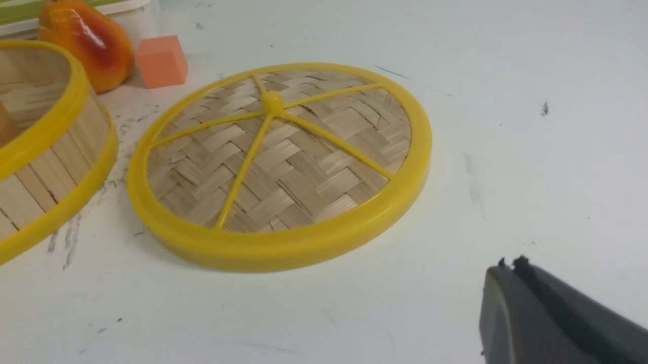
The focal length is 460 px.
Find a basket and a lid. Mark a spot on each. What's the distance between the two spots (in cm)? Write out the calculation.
Basket: pixel (57, 130), depth ≈ 30.9 cm
Lid: pixel (277, 173), depth ≈ 29.5 cm
Offset across the image ≈ 15.2 cm
Depth offset = 30.9 − 29.5 = 1.4 cm
Straight-line distance = √(offset across the image² + depth offset²) = √(15.2² + 1.4²) = 15.3 cm
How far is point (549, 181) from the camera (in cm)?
29.6
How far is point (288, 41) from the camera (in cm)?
47.8
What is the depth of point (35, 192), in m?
0.30
